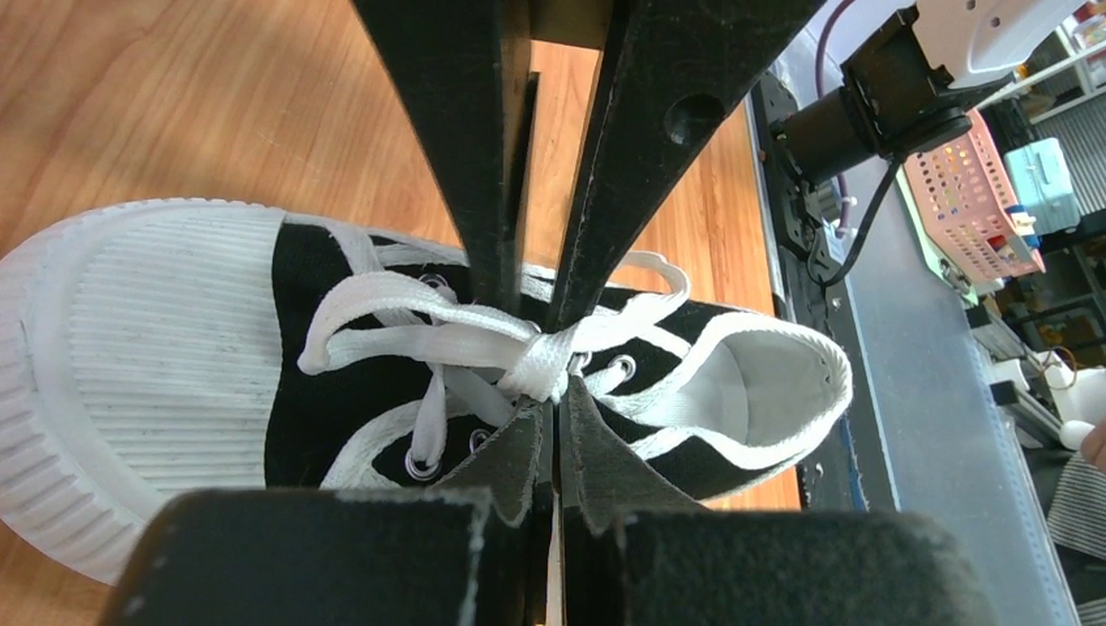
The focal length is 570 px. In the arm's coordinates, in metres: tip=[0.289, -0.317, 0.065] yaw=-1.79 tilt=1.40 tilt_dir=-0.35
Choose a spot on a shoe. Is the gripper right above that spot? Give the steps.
Shoe: at (254, 346)
Where the gripper would land: (453, 430)
Offset right in the image ≈ -0.070 m
Offset up in the image ≈ -0.003 m
Image right, in the arm's axes = (cos(yaw), sin(yaw)) = (cos(-1.79), sin(-1.79)) = (-0.217, -0.976)
Image up, in the arm's axes = (-sin(yaw), cos(yaw)) = (0.976, -0.217)
Move = offset right × image right + offset up × image up = -0.070 × (-0.217, -0.976) + (-0.003) × (0.976, -0.217) = (0.012, 0.069) m
Goal = tip + move = (0.289, -0.317) + (0.012, 0.069) = (0.301, -0.248) m
Length of the move = √(0.012² + 0.069²) = 0.070 m
Lined up (within 0.02 m)? 0.070 ≥ 0.02, so no
